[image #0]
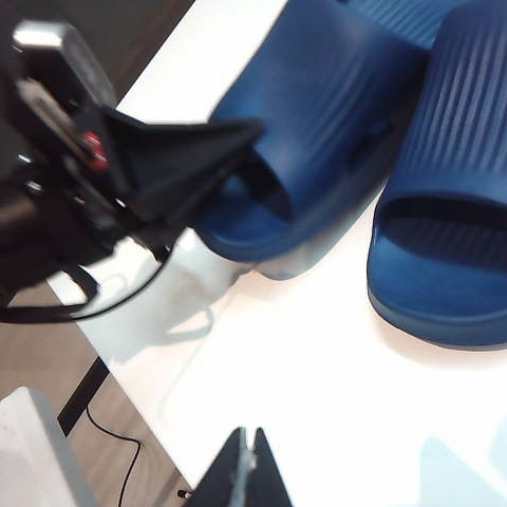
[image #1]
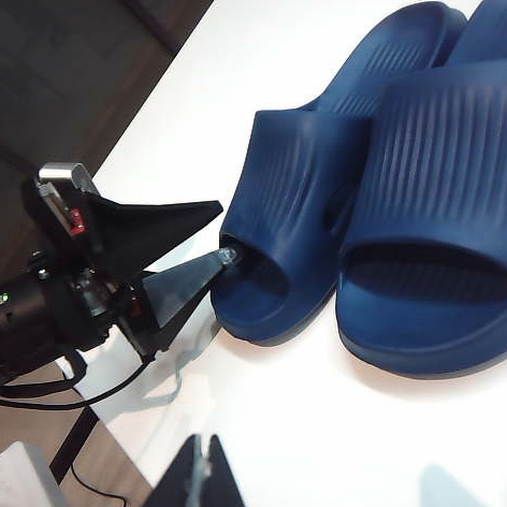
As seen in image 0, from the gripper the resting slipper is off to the right.
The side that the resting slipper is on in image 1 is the right.
